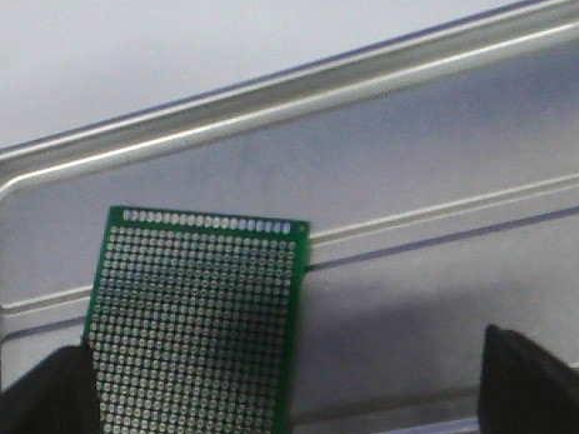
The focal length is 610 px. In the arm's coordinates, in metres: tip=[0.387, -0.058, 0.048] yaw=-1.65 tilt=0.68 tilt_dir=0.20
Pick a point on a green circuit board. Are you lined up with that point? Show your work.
Green circuit board: at (193, 318)
Spot straight below the gripper: (330, 388)
Gap right in the image ≈ -0.038 m
Gap up in the image ≈ 0.019 m
Image right, in the arm's axes = (cos(yaw), sin(yaw)) = (cos(-1.65), sin(-1.65)) = (-0.079, -0.997)
Image up, in the arm's axes = (-sin(yaw), cos(yaw)) = (0.997, -0.079)
Move = gap right × image right + gap up × image up = -0.038 × (-0.079, -0.997) + 0.019 × (0.997, -0.079) = (0.022, 0.036) m
Target = tip + move = (0.387, -0.058) + (0.022, 0.036) = (0.409, -0.022) m
Length of the move = √(0.022² + 0.036²) = 0.042 m
Lined up (within 0.02 m)? 0.042 ≥ 0.02, so no
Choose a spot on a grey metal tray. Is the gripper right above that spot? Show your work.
Grey metal tray: at (482, 166)
Spot straight below the gripper: (330, 388)
Gap right in the image ≈ 0.043 m
Gap up in the image ≈ 0.056 m
Image right, in the arm's axes = (cos(yaw), sin(yaw)) = (cos(-1.65), sin(-1.65)) = (-0.079, -0.997)
Image up, in the arm's axes = (-sin(yaw), cos(yaw)) = (0.997, -0.079)
Move = gap right × image right + gap up × image up = 0.043 × (-0.079, -0.997) + 0.056 × (0.997, -0.079) = (0.052, -0.047) m
Target = tip + move = (0.387, -0.058) + (0.052, -0.047) = (0.439, -0.105) m
Length of the move = √(0.052² + (-0.047)²) = 0.070 m
Lined up (within 0.02 m)? 0.070 ≥ 0.02, so no
